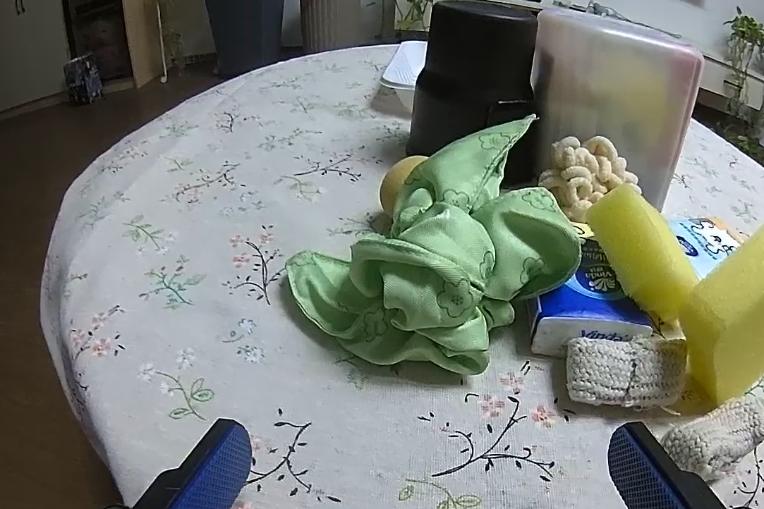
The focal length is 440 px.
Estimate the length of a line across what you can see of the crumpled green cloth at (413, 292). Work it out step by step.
Actual size ≈ 10.4 cm
Edges: (345, 350), (539, 186)
Size in the image = sqrt((539 - 345)^2 + (350 - 186)^2) = 254 px
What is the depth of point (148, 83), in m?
1.799
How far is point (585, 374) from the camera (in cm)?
15.9
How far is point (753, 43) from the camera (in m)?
1.477
